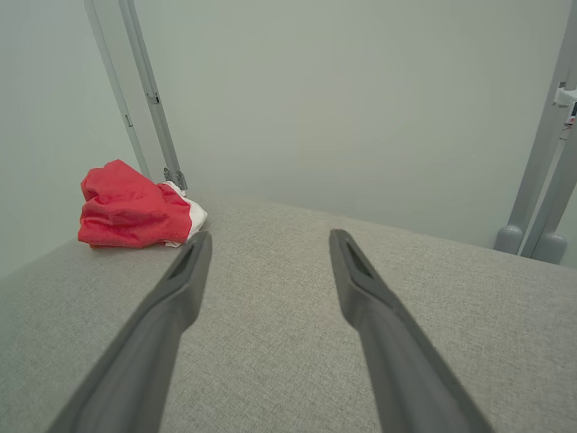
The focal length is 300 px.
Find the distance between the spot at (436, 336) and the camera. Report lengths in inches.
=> Approx. 10 inches
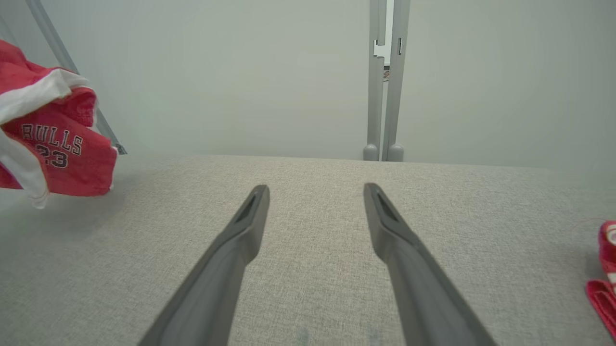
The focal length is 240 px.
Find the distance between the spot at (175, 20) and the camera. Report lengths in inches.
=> Approx. 24 inches
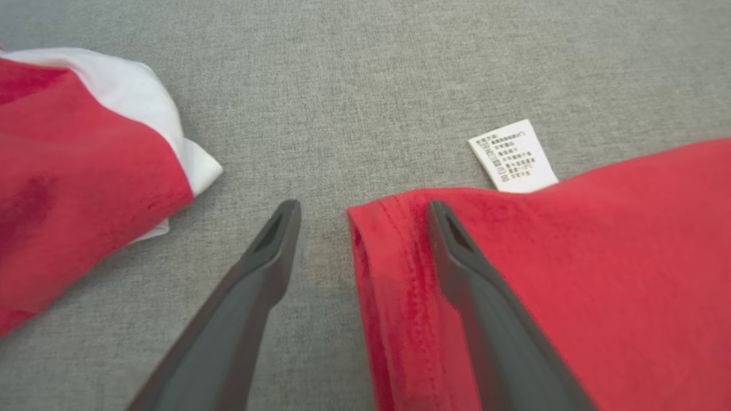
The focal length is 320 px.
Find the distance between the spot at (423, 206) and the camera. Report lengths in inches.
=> Approx. 5 inches
